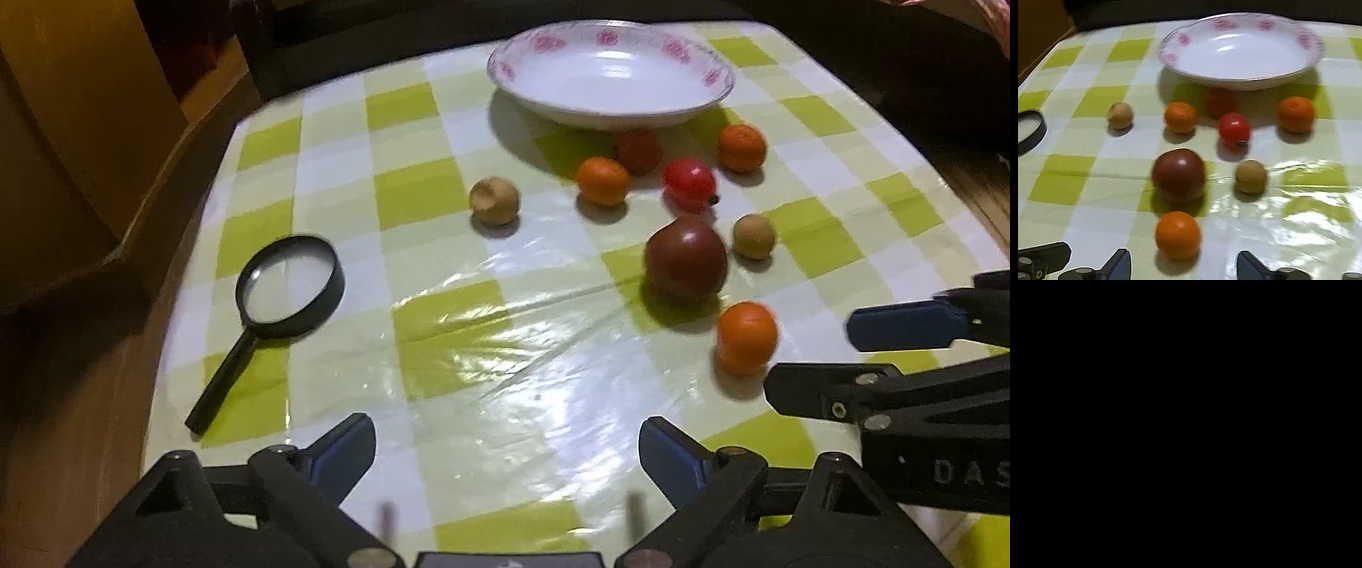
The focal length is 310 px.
1. Which one is deeper in the image, the spot at pixel column 1092, row 24 or the spot at pixel column 1300, row 258?
the spot at pixel column 1092, row 24
2. Tell me if the white plate at column 1240, row 56 is farther away than the spot at pixel column 1089, row 189. (yes/no)
yes
3. Not the pixel distance, the real one: how far is the spot at pixel column 1114, row 196 from the white plate at column 1240, row 56?
0.222 meters
4. Report the depth value at the spot at pixel column 1181, row 122.
0.277 meters
5. Depth to the spot at pixel column 1283, row 230, please.
0.203 meters
6. Need depth of the spot at pixel column 1114, row 196 from the camera.
0.246 meters
7. For the log: distance between the spot at pixel column 1092, row 24 and the spot at pixel column 1089, row 189?
0.348 meters
